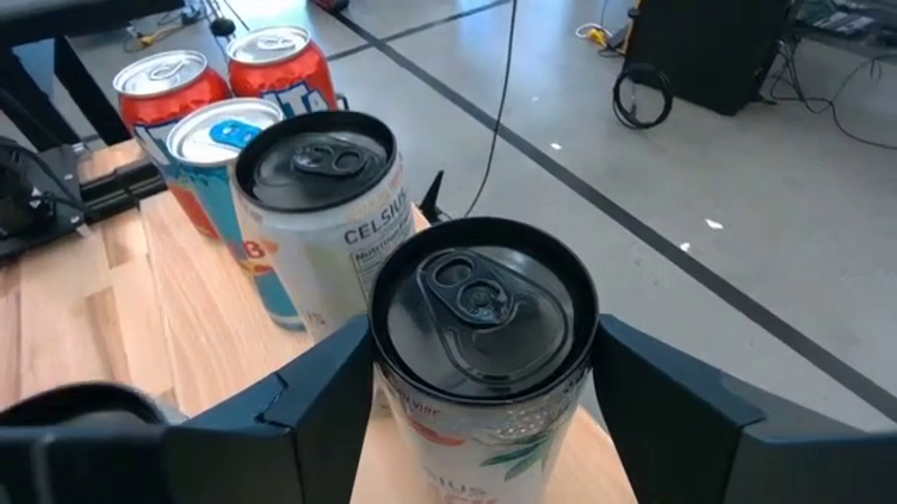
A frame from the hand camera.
Shifting the gripper to the camera's left: is that moving closer to the pale can at pixel (x=316, y=198)?
Answer:
yes
If you sort the white can at pixel (x=484, y=300) and the pale can at pixel (x=316, y=198) by x ascending, which is at index 0, the white can at pixel (x=484, y=300) or the pale can at pixel (x=316, y=198)?
Answer:
the pale can
